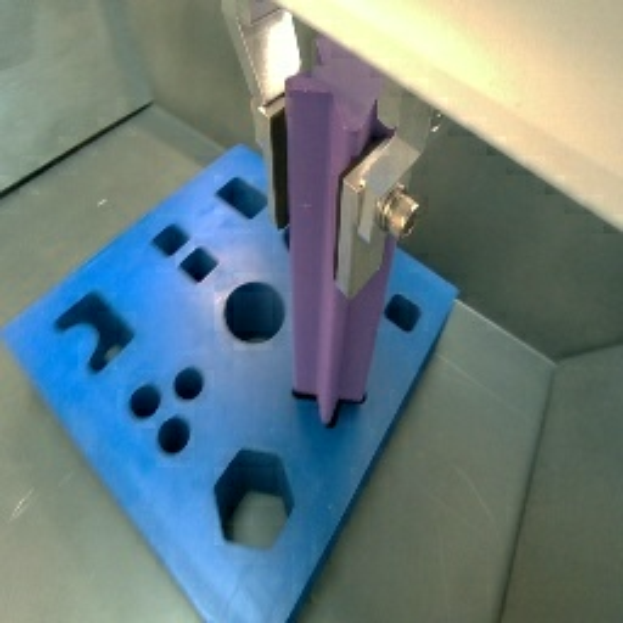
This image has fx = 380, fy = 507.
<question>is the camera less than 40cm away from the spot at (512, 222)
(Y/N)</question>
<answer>Y</answer>
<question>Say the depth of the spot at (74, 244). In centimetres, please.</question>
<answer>36.1cm</answer>
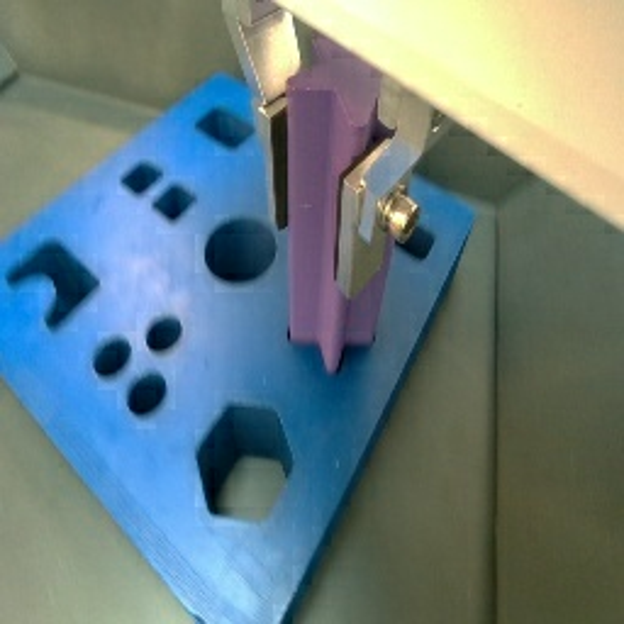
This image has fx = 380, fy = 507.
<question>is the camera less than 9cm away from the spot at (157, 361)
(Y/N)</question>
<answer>N</answer>
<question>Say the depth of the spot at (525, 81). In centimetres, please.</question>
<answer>6.3cm</answer>
